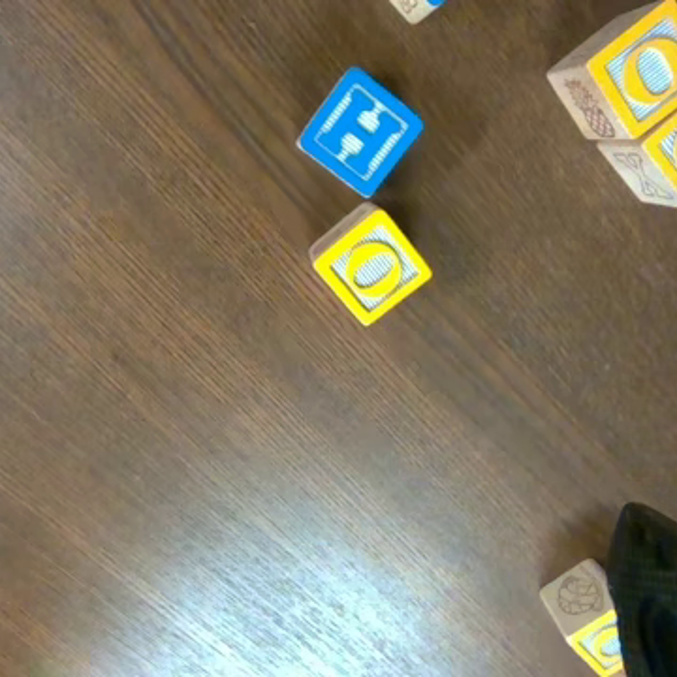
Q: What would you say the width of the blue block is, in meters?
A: 0.029 metres
